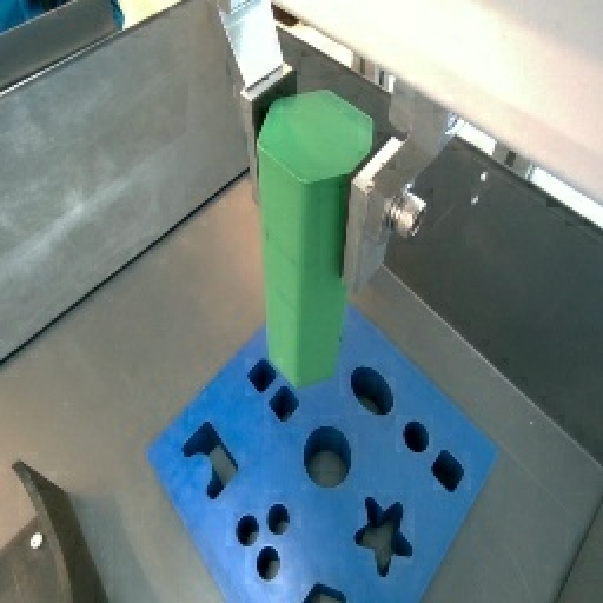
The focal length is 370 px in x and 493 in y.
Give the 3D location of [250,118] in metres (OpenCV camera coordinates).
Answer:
(-0.015, -0.046, 0.124)

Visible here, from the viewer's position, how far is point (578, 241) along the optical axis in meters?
0.303

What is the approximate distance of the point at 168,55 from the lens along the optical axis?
50.9 centimetres

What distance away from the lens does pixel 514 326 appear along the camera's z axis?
0.378 metres

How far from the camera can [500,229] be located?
0.352 meters

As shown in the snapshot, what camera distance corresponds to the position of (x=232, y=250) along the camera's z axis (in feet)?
1.691

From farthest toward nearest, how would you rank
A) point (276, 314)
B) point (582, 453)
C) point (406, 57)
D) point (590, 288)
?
point (582, 453)
point (590, 288)
point (276, 314)
point (406, 57)

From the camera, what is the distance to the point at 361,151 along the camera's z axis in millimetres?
114

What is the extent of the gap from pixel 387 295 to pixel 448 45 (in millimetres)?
412

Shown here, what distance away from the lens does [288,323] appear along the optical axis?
15.4 cm

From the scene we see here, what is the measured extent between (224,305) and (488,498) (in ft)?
1.094

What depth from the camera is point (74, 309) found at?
0.482m

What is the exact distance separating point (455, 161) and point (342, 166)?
0.983 ft

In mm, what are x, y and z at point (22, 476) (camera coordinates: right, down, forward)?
(-236, 114, 315)

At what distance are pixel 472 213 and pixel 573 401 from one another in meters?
0.171

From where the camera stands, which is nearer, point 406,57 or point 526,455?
point 406,57

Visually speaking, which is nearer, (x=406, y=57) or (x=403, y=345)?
(x=406, y=57)

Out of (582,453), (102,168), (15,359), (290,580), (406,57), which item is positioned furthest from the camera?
(102,168)

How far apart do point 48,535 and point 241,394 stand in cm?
18.1

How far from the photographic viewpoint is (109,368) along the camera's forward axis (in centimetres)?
43.9

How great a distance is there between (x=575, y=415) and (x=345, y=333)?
23.6 cm

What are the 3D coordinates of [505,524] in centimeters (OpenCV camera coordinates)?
(19.8, 15.8, 34.3)
